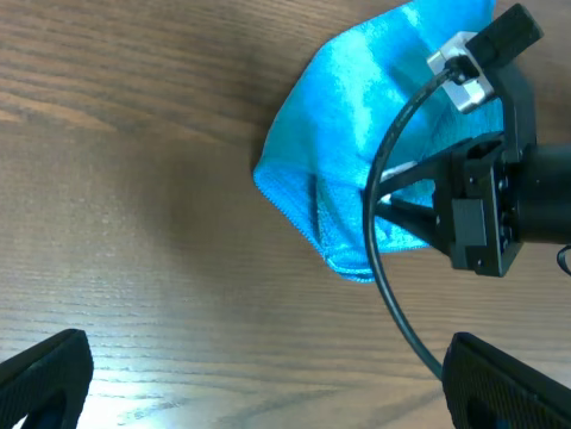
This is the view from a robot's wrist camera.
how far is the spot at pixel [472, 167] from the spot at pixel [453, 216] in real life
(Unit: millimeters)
My estimate is 32 mm.
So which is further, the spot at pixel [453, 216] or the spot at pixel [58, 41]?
The spot at pixel [58, 41], it's more distant.
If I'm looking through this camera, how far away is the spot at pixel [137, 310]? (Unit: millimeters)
Around 253 mm.
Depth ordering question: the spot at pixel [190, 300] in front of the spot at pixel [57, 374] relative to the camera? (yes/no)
no
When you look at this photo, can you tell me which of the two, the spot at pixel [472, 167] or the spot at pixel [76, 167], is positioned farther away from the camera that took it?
I'd go with the spot at pixel [76, 167].
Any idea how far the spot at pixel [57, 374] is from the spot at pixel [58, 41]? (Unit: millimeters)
266 mm
